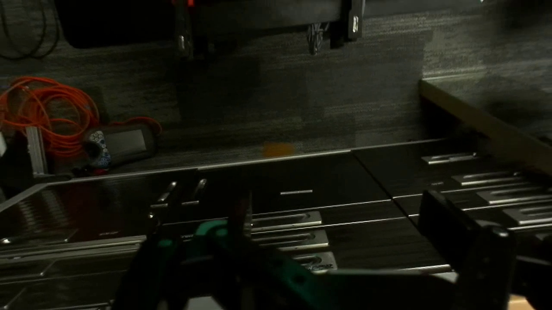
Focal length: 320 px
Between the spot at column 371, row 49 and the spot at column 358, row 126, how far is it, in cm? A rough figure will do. Approx. 32 cm.
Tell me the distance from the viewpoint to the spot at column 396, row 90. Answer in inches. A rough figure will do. Approx. 52 in.
